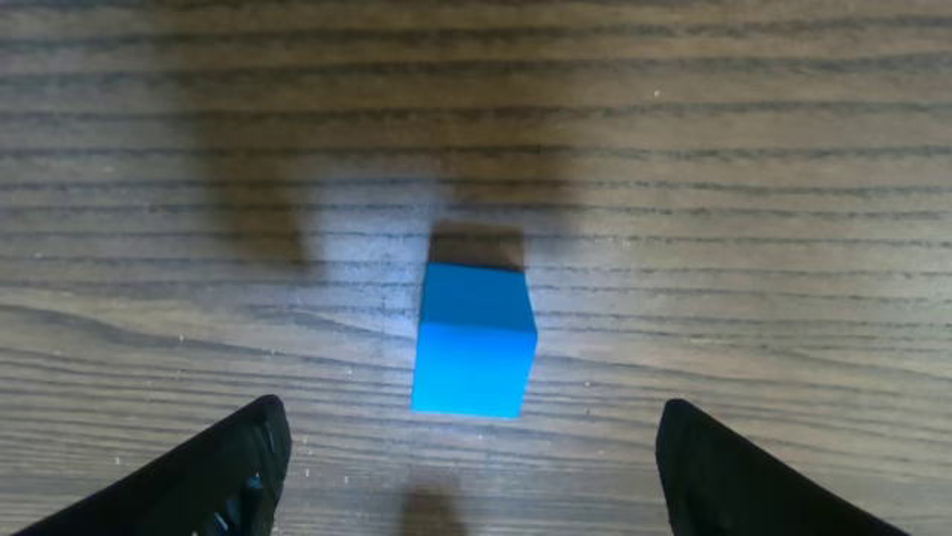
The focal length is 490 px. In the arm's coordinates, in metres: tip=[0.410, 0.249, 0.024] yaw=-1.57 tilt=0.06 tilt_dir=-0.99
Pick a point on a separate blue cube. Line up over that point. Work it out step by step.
Separate blue cube: at (478, 340)
Where the gripper would land: (473, 384)
Error right in the picture ~ 0.001 m
Error up in the picture ~ 0.012 m
Picture right, in the arm's axes = (cos(yaw), sin(yaw)) = (cos(-1.57), sin(-1.57)) = (0.001, -1.000)
Picture up, in the arm's axes = (-sin(yaw), cos(yaw)) = (1.000, 0.001)
Move = error right * picture right + error up * picture up = 0.001 * (0.001, -1.000) + 0.012 * (1.000, 0.001) = (0.012, -0.001) m
New position = tip + move = (0.410, 0.249) + (0.012, -0.001) = (0.422, 0.248) m
Length of the move = sqrt(0.012**2 + (-0.001)**2) = 0.012 m
Lined up before the move (within 0.02 m)? 0.012 < 0.02, so yes
